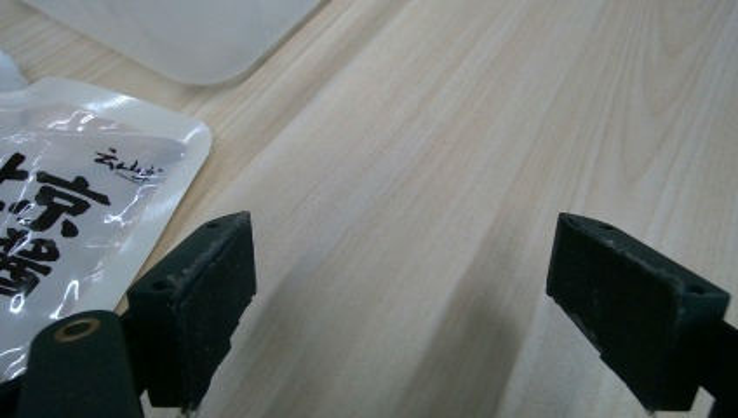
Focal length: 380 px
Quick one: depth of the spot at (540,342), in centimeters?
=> Depth: 11.0 centimeters.
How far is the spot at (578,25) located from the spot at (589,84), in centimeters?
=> About 4.0 centimeters apart.
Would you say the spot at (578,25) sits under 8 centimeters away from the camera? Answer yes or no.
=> no
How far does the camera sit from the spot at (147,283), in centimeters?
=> Close to 6.3 centimeters.
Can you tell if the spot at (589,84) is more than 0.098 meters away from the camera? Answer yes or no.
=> yes
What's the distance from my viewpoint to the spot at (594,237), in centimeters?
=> About 7.9 centimeters from the camera.
